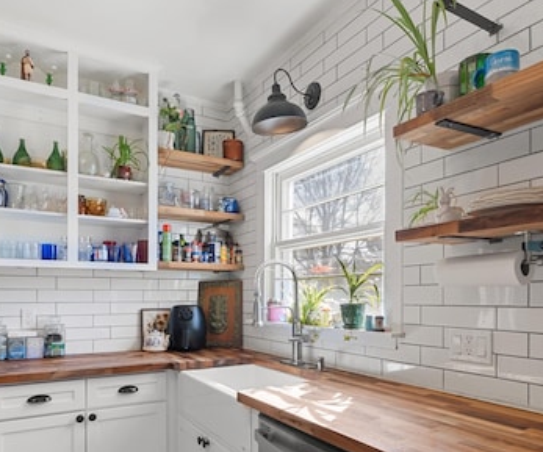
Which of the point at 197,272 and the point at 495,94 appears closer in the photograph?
the point at 495,94

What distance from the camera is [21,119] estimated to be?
2.88m

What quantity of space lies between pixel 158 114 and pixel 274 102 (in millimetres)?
1157

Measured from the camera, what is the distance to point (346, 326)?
2.13 m

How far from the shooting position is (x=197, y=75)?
3.18 m

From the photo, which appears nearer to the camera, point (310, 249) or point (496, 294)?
point (496, 294)

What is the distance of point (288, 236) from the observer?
295 cm

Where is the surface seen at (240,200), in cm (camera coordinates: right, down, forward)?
(-21, -15, 330)

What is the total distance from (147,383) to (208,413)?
58cm

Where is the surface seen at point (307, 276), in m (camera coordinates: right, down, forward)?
(0.22, 0.31, 2.70)

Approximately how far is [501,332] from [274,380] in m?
1.12

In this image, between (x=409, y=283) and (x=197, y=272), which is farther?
(x=197, y=272)

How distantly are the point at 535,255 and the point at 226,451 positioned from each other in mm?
1363

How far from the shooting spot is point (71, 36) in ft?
9.15

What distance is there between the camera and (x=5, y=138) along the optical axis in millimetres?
2825

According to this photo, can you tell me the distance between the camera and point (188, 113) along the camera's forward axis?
3.29 meters

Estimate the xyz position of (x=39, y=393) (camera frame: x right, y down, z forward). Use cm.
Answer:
(-111, 81, 213)

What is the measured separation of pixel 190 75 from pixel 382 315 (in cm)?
203

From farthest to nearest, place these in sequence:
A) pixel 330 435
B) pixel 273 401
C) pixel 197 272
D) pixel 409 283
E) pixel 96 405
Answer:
pixel 197 272
pixel 96 405
pixel 409 283
pixel 273 401
pixel 330 435

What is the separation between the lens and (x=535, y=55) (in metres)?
1.55

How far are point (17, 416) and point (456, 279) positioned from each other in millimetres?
2020

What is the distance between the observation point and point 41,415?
2.11m

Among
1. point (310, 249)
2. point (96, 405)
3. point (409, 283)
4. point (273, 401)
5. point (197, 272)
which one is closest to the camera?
point (273, 401)
